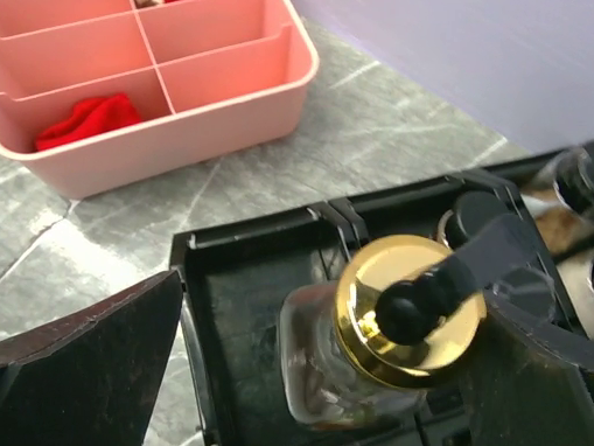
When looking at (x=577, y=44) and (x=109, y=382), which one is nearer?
(x=109, y=382)

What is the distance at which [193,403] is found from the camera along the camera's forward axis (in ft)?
1.096

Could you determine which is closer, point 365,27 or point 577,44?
point 577,44

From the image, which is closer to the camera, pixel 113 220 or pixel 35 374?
pixel 35 374

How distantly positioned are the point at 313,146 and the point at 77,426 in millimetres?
353

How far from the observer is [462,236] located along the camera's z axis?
286 millimetres

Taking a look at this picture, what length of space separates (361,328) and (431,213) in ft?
1.006

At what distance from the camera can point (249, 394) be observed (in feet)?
1.104

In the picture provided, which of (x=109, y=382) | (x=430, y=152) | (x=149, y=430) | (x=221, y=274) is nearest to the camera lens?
(x=109, y=382)

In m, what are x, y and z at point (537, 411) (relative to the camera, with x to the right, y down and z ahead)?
(0.043, 0.034, 0.078)

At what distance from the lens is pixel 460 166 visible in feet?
1.398

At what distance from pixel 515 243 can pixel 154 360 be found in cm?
10.0

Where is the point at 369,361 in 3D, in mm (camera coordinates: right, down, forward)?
(16, 30, 99)

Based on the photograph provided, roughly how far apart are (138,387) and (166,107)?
314 mm

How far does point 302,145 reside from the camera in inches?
16.63

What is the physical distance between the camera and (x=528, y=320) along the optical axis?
9.7 centimetres

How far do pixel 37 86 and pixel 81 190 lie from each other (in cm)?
11.1

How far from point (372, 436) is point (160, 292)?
0.596 ft

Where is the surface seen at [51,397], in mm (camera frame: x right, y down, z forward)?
(-44, 32, 85)

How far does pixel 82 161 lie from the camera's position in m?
0.330

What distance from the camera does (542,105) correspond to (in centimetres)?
39.7

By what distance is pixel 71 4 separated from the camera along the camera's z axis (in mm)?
417

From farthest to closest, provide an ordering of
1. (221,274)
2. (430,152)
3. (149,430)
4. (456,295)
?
(430,152), (221,274), (149,430), (456,295)
